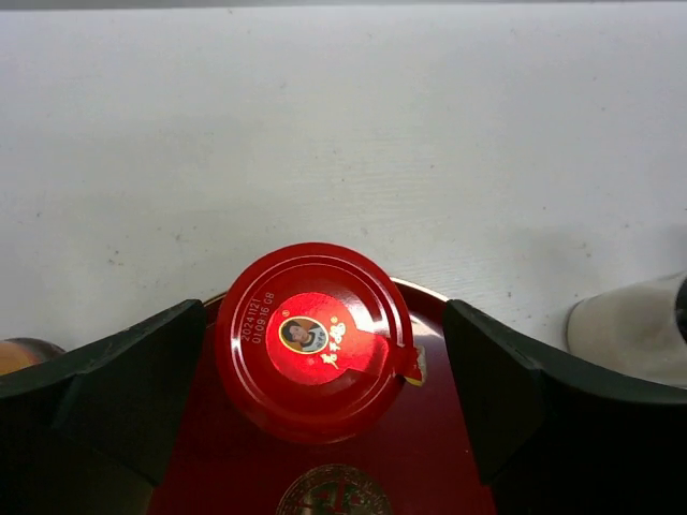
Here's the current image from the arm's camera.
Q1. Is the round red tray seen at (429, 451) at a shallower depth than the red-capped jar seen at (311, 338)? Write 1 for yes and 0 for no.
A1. 0

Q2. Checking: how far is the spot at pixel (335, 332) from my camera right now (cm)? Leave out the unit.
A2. 13.8

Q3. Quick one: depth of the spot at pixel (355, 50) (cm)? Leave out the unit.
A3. 34.6

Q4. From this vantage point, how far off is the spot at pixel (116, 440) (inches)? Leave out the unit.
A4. 3.6

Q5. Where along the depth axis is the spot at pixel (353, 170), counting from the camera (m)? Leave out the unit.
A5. 0.314

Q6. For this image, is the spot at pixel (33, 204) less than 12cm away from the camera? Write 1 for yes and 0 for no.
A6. 0

